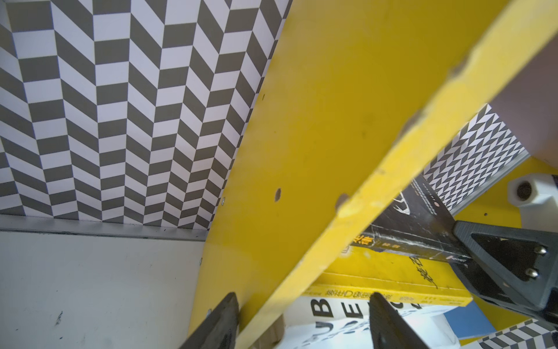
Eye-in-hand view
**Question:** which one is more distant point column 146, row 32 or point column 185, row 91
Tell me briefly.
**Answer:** point column 185, row 91

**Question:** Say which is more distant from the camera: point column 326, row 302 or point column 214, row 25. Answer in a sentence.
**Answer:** Point column 214, row 25 is more distant.

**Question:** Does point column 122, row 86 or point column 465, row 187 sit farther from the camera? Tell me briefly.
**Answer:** Point column 465, row 187, I'd say.

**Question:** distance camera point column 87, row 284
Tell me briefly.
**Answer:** About 9.8 inches.

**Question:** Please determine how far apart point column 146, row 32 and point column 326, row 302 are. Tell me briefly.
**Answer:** Roughly 11.3 inches.

